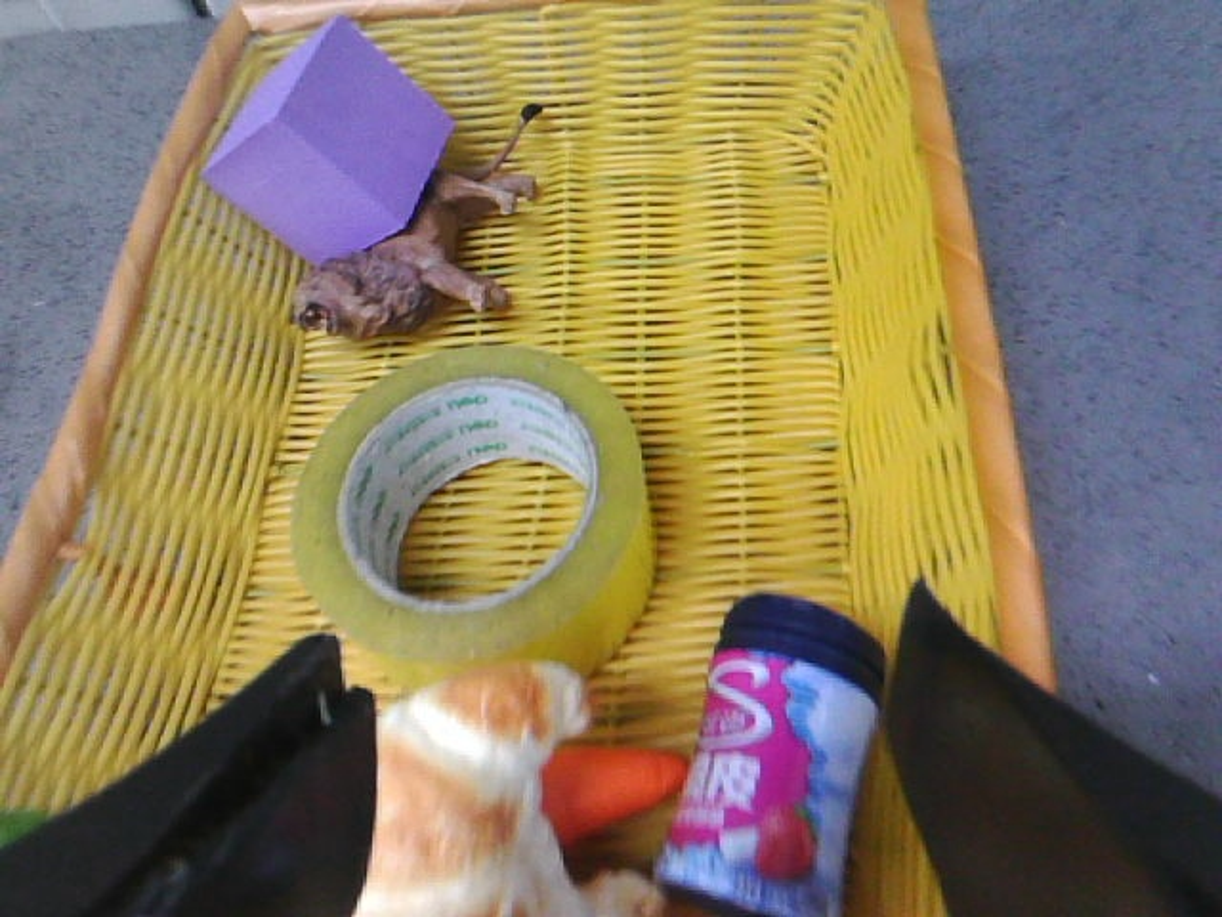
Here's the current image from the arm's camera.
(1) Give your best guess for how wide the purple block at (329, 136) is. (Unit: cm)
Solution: 7.8 centimeters
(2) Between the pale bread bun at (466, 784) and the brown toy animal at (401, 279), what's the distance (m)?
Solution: 0.200 meters
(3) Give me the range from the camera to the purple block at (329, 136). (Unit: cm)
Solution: 33.8 centimeters
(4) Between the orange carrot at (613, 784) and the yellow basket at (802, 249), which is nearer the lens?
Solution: The orange carrot
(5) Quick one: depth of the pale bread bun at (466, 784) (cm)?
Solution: 21.4 centimeters
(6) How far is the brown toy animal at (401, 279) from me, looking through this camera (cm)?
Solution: 35.3 centimeters
